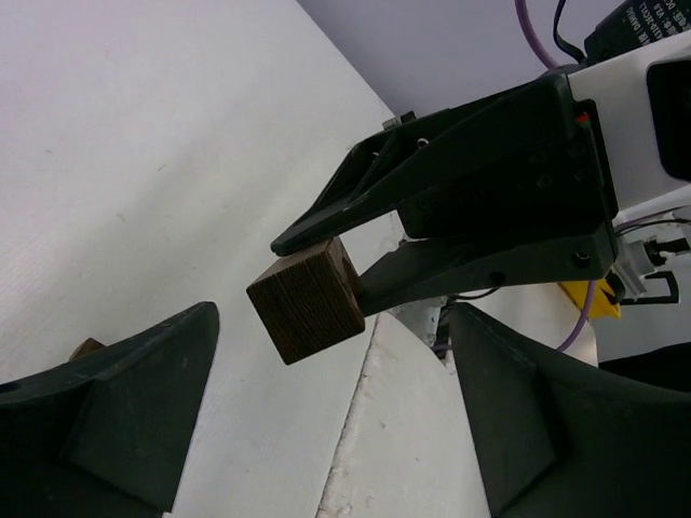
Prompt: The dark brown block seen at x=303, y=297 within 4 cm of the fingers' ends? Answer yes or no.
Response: Yes

